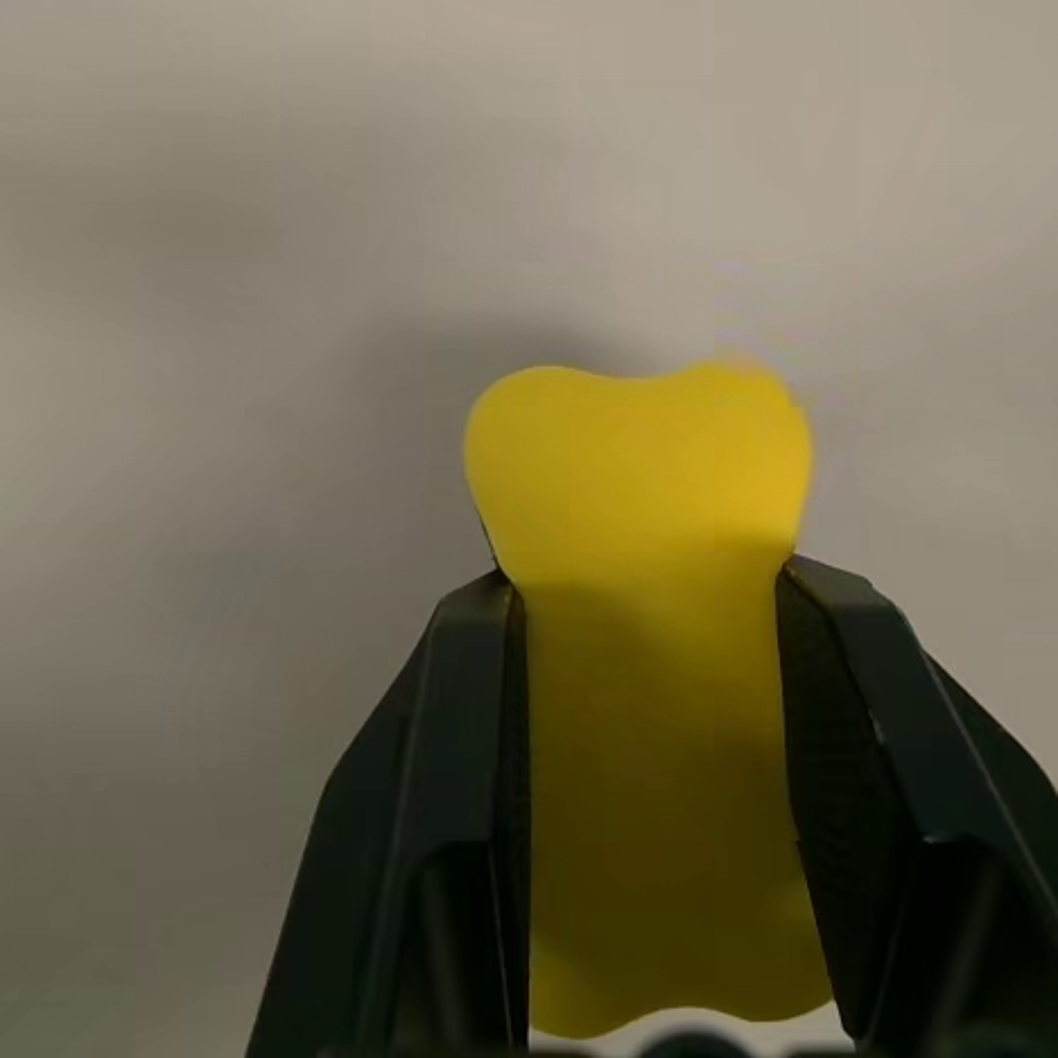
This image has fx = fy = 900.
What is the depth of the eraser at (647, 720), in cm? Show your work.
Real size ≈ 6.3 cm
Edges: (635, 379), (658, 1009)
Size in the image = √((658 - 635)² + (1009 - 379)²) = 630 px
Distance from the camera = focal length × real size / size in the image = 900 × 6.3 / 630 = 9.0 cm
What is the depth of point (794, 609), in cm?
8.4
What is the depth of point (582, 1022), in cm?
8.3
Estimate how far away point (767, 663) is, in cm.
8.9
